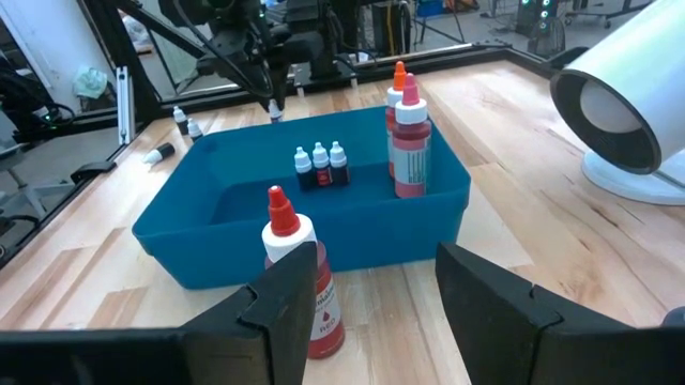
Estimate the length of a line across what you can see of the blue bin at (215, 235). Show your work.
Real size ≈ 24.9 cm
Opposite edges: (137, 221), (466, 174)
Size in pixels = √((466 - 137)² + (221 - 174)²) = 332 px
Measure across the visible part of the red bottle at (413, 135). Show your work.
Real size ≈ 3.3 cm
Opposite edges: (393, 135), (430, 135)
Size in pixels = 430 - 393 = 37 px
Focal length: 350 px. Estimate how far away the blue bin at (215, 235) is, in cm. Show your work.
Depth = focal length · real size / size in pixels = 350 · 24.9 / 332 = 26.2 cm
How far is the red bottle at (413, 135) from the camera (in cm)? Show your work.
Depth = focal length · real size / size in pixels = 350 · 3.3 / 37 = 31.2 cm
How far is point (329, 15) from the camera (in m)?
0.622
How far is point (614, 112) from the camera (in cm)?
28.3
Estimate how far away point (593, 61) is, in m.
0.262
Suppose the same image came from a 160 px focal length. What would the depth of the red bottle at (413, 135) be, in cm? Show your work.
Depth = focal length · real size / size in pixels = 160 · 3.3 / 37 = 14.3 cm
